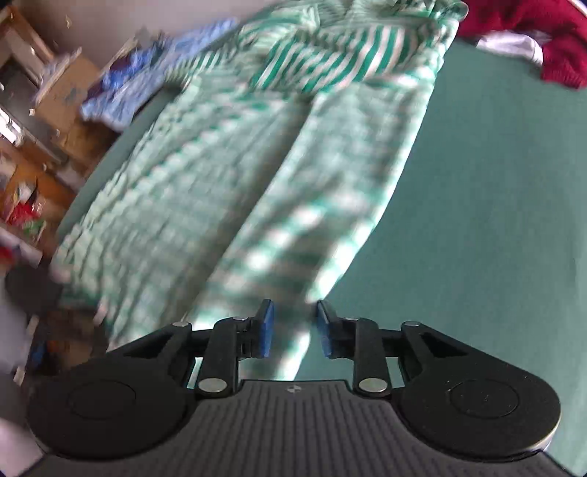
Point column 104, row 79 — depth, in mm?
Roughly 602 millimeters.

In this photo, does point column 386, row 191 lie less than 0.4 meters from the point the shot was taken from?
Yes

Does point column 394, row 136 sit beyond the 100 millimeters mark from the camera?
Yes

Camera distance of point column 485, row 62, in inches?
The camera is 9.3 inches from point column 485, row 62.

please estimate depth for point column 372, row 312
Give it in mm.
Depth: 178 millimeters.

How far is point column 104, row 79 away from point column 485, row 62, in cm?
They're about 101.7 centimeters apart.

